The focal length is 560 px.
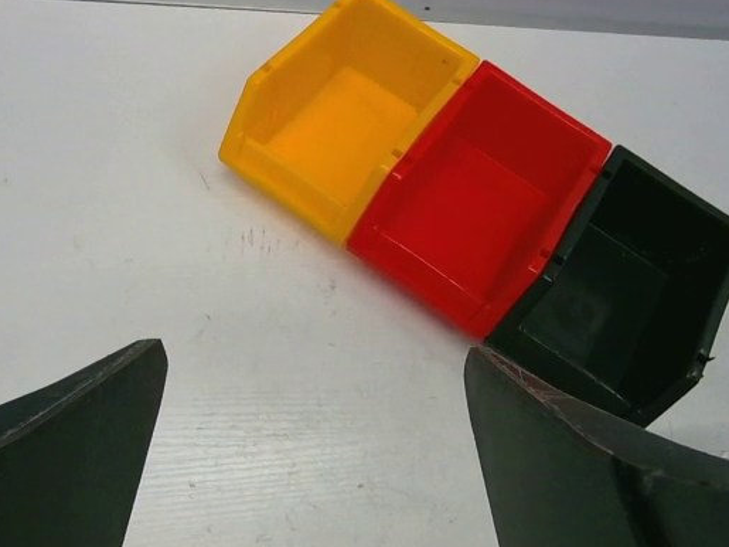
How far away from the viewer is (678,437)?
432mm

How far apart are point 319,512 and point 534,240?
0.244 m

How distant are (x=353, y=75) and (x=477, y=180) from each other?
0.483ft

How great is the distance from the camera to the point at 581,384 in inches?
15.39

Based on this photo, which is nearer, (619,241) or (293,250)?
(293,250)

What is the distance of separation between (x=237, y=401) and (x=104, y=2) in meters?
0.398

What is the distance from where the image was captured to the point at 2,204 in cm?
39.8

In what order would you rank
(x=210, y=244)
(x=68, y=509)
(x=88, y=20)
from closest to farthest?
(x=68, y=509)
(x=210, y=244)
(x=88, y=20)

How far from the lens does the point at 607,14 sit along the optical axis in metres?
0.635

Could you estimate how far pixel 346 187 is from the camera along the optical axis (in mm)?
460

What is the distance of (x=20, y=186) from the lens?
408mm

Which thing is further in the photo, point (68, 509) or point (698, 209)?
point (698, 209)

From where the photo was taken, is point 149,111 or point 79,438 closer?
point 79,438

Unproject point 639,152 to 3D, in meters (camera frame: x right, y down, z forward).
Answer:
(0.262, -0.115, 0.548)

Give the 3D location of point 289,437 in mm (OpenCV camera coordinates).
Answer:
(-51, 111, 374)

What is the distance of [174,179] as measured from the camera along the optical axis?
0.436 meters

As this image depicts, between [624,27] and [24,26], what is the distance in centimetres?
60.4

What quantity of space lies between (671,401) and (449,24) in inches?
15.96

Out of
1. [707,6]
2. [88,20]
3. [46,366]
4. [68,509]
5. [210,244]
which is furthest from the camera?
[707,6]

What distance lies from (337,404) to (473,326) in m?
0.111

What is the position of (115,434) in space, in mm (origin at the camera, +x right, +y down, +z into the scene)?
(-53, 34, 114)

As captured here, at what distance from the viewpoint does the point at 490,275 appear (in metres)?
0.452

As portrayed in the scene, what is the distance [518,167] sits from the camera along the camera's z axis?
0.489 metres
